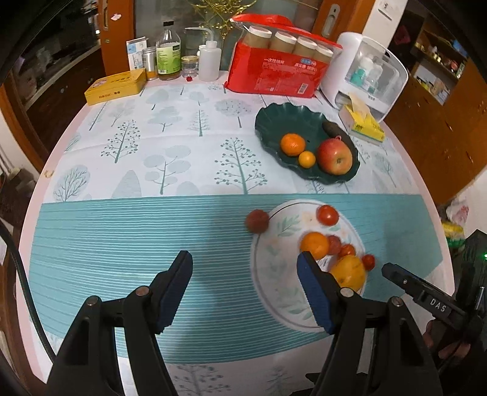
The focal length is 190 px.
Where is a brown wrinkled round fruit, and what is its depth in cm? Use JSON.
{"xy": [257, 219], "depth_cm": 24.2}
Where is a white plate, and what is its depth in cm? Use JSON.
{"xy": [274, 250], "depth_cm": 25.0}
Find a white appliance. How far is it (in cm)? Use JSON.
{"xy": [354, 72], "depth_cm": 45.3}
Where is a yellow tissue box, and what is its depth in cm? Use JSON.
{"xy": [367, 128], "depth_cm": 41.2}
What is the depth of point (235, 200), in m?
0.279
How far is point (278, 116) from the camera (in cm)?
39.2
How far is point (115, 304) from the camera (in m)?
0.065
